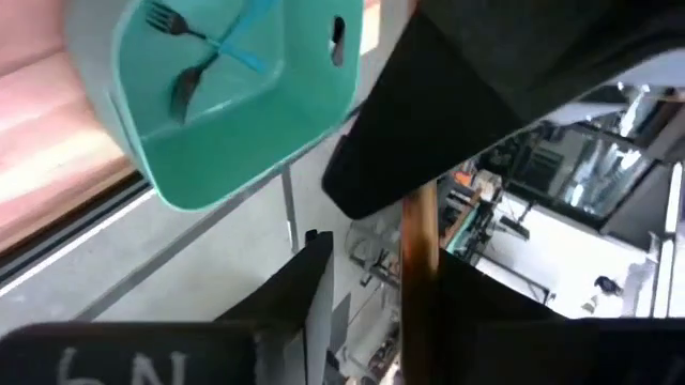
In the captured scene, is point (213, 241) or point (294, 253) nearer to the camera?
point (213, 241)

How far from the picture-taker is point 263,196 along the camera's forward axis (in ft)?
6.710

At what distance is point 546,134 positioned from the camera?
4386mm

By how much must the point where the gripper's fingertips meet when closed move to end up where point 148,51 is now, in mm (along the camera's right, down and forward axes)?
(-195, -150, 221)

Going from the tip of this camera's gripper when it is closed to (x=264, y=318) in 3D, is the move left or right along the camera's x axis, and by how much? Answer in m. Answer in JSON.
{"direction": "left", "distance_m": 0.023}

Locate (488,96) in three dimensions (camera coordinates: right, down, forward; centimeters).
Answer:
(2.6, -1.6, 6.1)

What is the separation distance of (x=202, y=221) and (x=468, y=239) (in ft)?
10.115

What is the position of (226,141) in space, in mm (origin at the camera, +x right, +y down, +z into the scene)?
(-129, -54, 394)

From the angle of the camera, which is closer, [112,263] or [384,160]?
[384,160]

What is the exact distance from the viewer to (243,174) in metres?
0.363

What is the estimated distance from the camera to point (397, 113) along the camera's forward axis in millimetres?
65

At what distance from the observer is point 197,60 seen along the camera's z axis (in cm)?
37.6

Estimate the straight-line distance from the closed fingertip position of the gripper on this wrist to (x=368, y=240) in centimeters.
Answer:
366.3

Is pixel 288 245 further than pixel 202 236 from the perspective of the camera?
Yes

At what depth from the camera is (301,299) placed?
0.211 feet

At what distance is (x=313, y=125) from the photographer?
0.441 m

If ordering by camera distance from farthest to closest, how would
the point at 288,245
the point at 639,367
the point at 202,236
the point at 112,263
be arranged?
the point at 288,245 → the point at 202,236 → the point at 112,263 → the point at 639,367

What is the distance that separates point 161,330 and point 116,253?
164.0cm

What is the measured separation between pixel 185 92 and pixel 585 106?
381mm

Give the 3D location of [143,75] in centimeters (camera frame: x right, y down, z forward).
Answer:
(-19.2, -11.1, 33.7)

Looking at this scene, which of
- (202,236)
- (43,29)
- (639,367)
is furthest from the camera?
(202,236)

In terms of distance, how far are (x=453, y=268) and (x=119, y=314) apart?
1863 millimetres

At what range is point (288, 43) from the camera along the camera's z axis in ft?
1.485

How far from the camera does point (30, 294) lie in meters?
1.187

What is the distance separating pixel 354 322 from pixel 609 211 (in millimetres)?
3581

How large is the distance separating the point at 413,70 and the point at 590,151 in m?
5.048

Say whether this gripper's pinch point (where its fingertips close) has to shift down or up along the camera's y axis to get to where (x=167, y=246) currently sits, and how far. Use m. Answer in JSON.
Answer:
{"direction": "down", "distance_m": 0.245}
